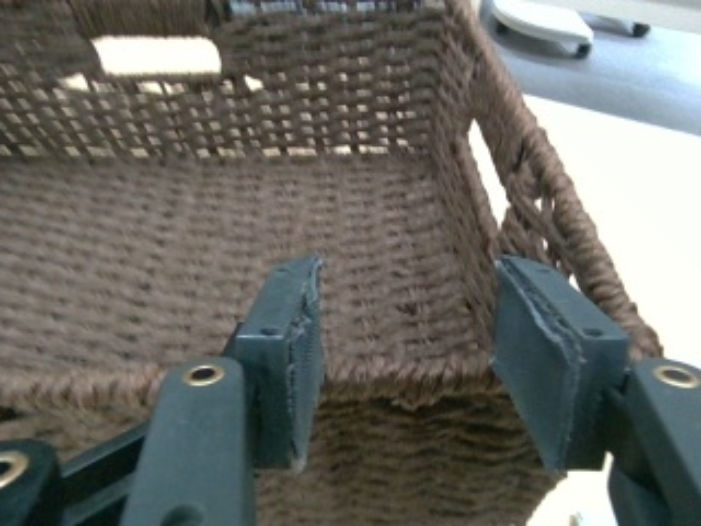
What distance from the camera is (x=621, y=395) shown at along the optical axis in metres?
0.07

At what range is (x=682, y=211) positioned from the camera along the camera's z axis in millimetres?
323

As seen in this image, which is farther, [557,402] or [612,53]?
[612,53]

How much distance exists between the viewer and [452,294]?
10.59 inches

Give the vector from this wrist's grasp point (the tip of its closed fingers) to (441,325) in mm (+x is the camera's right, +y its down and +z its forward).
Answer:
(37, 27, 145)

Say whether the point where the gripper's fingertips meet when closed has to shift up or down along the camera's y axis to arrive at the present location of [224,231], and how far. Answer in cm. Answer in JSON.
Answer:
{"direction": "up", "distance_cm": 2.7}

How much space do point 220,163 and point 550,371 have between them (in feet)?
1.04

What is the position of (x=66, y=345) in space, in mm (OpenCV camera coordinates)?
(-149, 43, 255)

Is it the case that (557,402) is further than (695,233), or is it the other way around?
(695,233)

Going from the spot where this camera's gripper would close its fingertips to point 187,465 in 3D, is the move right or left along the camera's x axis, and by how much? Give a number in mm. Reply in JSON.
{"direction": "left", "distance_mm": 31}

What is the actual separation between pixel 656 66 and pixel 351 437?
6.639ft

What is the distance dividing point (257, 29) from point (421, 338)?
21.5cm

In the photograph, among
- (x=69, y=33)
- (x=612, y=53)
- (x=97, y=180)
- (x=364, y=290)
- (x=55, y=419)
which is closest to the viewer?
(x=55, y=419)

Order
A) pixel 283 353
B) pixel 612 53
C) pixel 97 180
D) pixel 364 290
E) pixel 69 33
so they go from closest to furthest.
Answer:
1. pixel 283 353
2. pixel 364 290
3. pixel 69 33
4. pixel 97 180
5. pixel 612 53

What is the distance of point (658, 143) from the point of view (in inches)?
14.91

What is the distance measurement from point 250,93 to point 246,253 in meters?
0.12

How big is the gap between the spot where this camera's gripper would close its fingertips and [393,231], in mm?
195

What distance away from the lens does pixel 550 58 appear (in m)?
1.71

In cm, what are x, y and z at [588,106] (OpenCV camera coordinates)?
(76.2, -50.2, 149.1)

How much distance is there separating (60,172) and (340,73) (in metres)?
0.21

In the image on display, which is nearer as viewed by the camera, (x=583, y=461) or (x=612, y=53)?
(x=583, y=461)

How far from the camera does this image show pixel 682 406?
60mm

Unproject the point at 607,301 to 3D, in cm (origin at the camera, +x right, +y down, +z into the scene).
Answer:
(6.4, 0.9, 11.5)

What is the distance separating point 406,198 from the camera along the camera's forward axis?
0.32m

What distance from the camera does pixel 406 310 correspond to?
265mm

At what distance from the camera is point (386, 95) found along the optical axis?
12.78 inches

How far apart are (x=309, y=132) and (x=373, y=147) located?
48 mm
